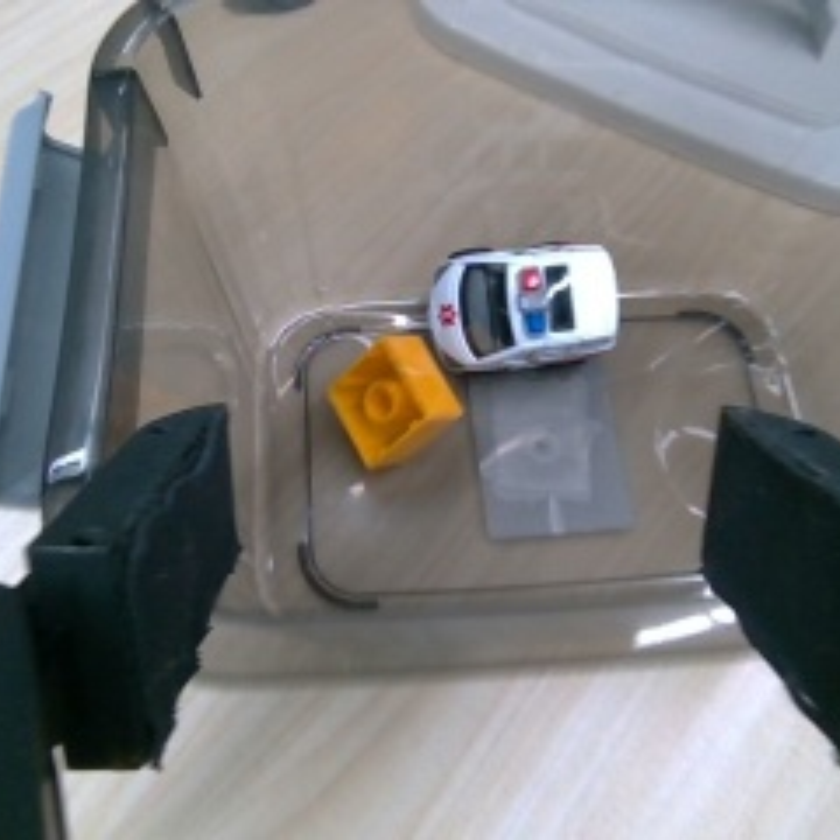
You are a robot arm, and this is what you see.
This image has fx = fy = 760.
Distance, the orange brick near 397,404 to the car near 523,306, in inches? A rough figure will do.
2 inches
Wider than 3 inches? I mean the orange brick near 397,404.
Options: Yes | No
No
